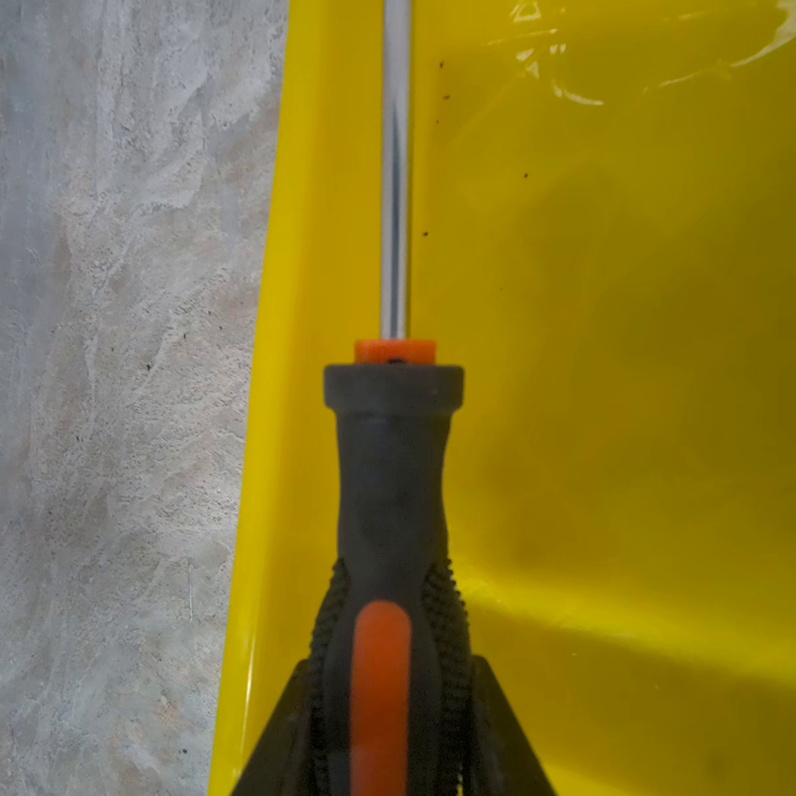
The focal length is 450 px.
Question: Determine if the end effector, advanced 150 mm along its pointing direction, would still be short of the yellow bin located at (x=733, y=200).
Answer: no

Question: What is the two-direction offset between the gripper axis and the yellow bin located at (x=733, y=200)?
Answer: right: 0.094 m, then up: 0.082 m

